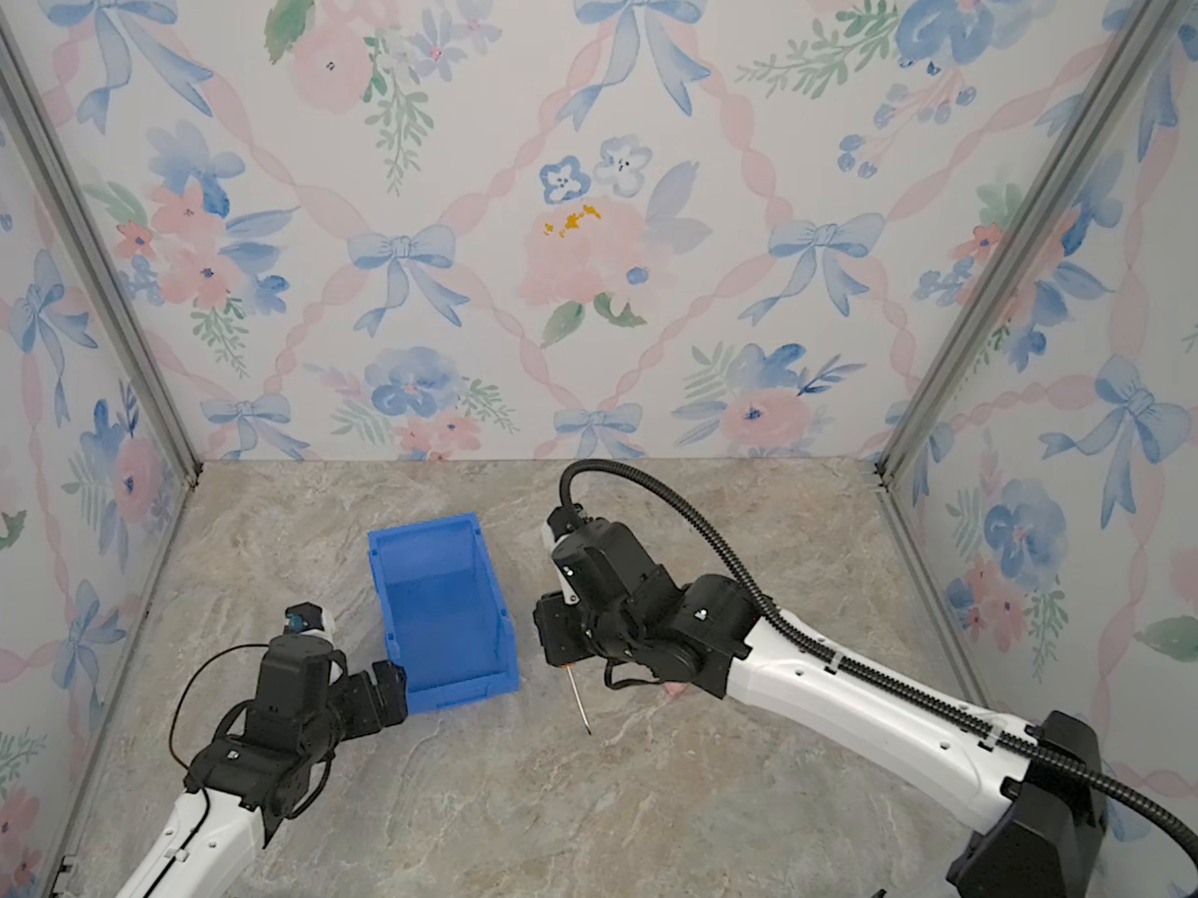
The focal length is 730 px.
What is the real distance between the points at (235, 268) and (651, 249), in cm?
56.0
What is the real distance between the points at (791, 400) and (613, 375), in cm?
29.0
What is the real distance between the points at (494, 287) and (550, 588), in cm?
43.3
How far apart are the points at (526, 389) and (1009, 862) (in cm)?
86.8
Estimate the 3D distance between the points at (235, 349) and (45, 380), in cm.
27.0
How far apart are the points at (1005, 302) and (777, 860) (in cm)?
78.6
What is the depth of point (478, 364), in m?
1.119
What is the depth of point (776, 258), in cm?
98.1
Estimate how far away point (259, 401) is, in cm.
116.3
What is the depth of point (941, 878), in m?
0.522
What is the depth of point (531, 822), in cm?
86.3
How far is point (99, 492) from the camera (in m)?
1.013
